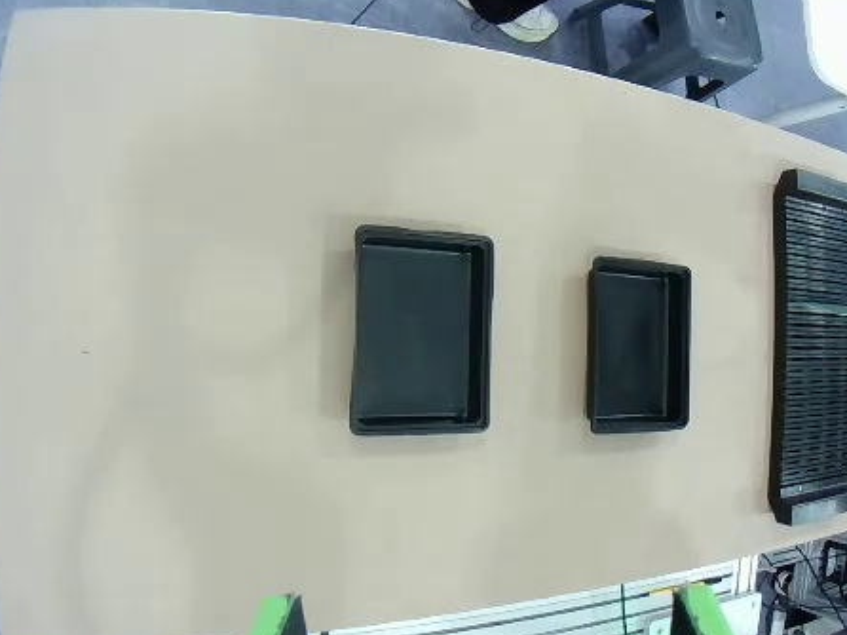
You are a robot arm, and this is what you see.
Query: What's the larger-looking tray located at column 426, row 327's width (inches)?
Result: 5.1 inches.
Query: The larger-looking tray located at column 426, row 327 is how far from the camera (inches)?
Result: 26.0 inches.
Query: How long is it, the larger-looking tray located at column 426, row 327 (inches)?
Result: 7.5 inches.
Query: Which one is farther, camera-wise: the rack or the smaller-looking tray located at column 640, row 341?
Result: The rack.
